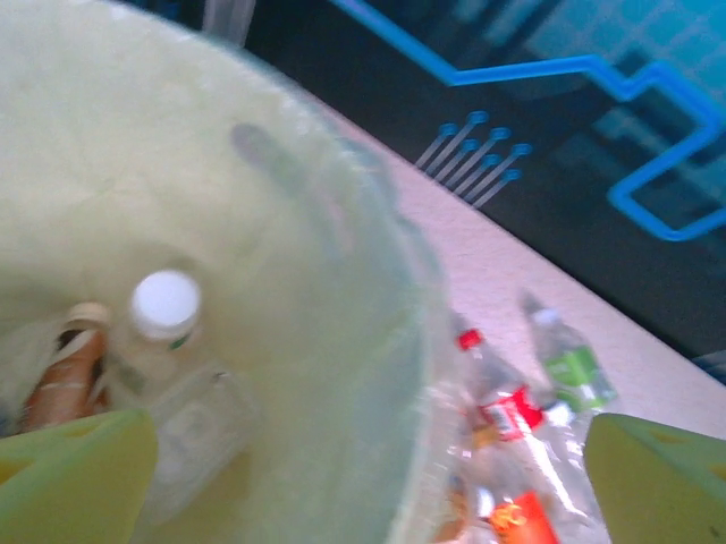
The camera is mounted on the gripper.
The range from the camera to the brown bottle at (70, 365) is 13.4 inches.
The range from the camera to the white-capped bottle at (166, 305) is 10.7 inches.
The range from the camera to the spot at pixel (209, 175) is 10.0 inches.
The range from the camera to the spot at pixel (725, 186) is 20.8 inches.
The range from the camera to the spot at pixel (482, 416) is 19.8 inches.
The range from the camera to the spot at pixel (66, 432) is 3.1 inches.
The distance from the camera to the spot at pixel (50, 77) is 7.8 inches.
